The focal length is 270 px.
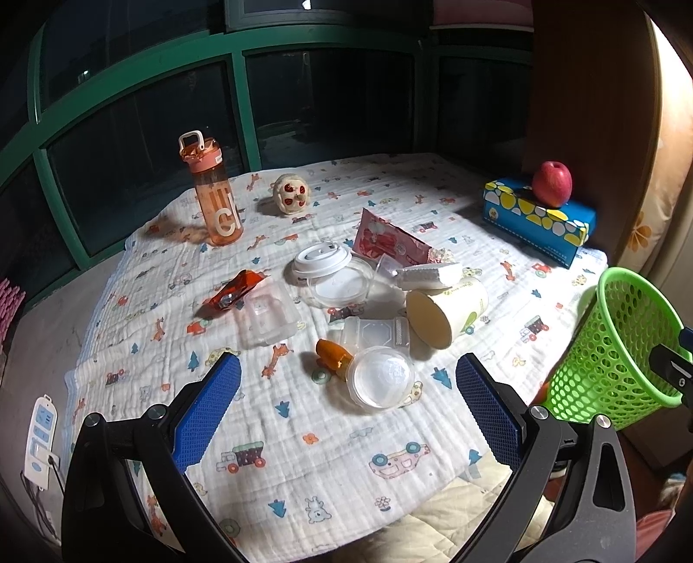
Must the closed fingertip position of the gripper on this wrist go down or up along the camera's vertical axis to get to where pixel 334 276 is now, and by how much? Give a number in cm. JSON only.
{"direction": "up", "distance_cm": 4.1}

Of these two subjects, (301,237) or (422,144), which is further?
(422,144)

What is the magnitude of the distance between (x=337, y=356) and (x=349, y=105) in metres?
0.745

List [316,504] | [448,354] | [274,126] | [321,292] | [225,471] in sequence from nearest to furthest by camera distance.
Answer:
[316,504], [225,471], [448,354], [321,292], [274,126]

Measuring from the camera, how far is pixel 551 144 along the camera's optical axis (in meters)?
0.405

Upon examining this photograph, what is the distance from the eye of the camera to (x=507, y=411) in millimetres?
66

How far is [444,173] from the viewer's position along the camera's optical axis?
730 millimetres

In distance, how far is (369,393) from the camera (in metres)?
0.246

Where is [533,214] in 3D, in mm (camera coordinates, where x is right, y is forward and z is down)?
(332, 385, -117)

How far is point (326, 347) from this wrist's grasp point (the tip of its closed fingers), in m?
0.147

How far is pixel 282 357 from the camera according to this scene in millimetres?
300

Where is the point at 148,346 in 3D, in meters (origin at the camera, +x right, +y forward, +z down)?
(-0.301, 0.310, 0.101)

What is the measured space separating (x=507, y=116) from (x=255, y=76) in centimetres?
71.1

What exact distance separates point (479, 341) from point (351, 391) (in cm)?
16.6

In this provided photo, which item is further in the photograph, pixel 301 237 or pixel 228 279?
pixel 301 237

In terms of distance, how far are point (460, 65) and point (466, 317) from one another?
2.799 feet

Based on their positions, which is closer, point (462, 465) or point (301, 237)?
point (462, 465)

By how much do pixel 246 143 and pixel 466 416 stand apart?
2.413 ft

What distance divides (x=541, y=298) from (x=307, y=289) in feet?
1.165

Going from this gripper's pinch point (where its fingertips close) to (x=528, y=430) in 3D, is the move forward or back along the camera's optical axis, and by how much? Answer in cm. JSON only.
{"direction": "back", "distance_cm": 7.3}

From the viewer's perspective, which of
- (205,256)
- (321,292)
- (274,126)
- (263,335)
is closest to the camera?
(263,335)

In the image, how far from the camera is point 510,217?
1.446 feet

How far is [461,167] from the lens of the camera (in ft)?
2.568

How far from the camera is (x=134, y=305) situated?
38.0cm

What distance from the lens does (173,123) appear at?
482mm

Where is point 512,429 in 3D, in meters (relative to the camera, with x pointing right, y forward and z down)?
(0.049, 0.059, 0.045)

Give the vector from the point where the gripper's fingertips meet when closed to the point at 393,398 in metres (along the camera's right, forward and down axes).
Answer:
(0.045, 0.116, 0.084)
